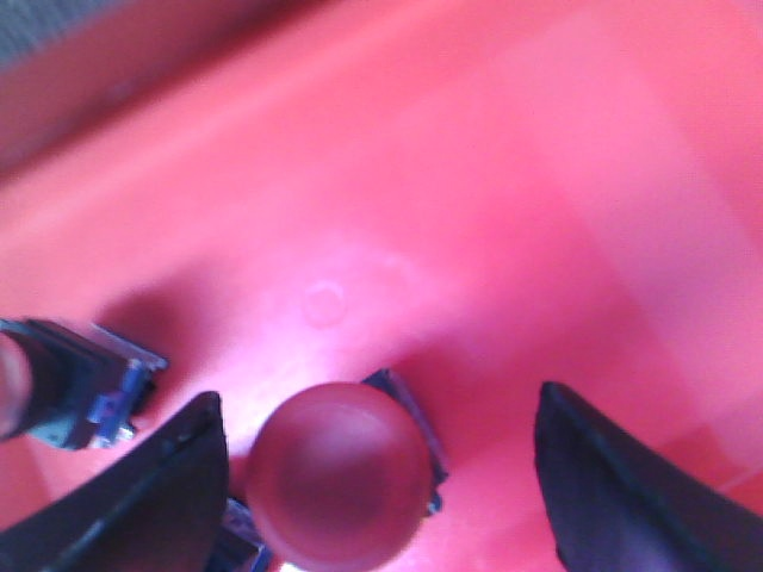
<question>Which horizontal side of the red tray near column 501, row 180 does the robot's hand occupy in the photo?</question>
<answer>left</answer>
<question>Answer right or left: which side of the red-capped button near column 339, row 473 is the gripper on in the image?</question>
<answer>right</answer>
<question>Which way does the red-capped button near column 339, row 473 have to go in the picture to reach the red tray near column 501, row 180? Up or down?</question>
<answer>up</answer>
